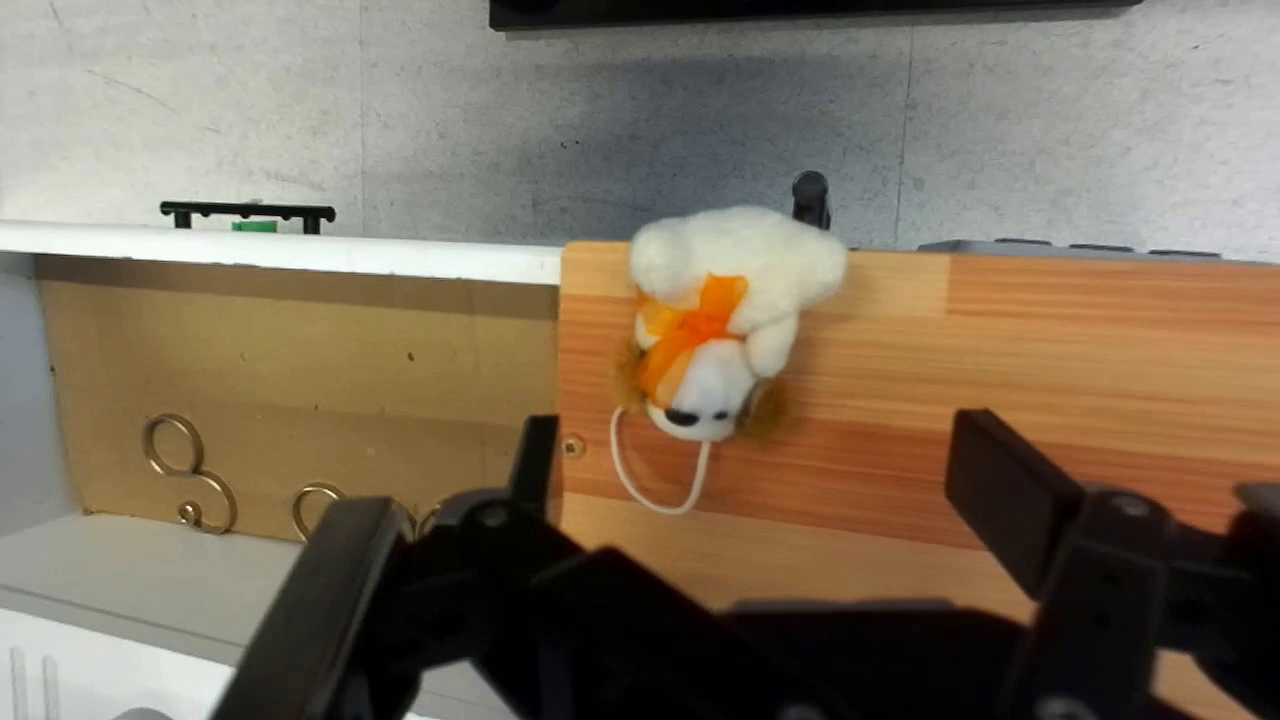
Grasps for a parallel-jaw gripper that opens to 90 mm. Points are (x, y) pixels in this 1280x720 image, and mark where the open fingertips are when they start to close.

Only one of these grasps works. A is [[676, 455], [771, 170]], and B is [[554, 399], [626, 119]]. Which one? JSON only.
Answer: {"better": "A", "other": "misses"}

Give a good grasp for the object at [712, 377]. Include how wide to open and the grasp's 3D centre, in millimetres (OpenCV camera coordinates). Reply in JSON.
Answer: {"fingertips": [[603, 287], [831, 360]], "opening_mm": 69, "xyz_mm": [21, -11, 209]}

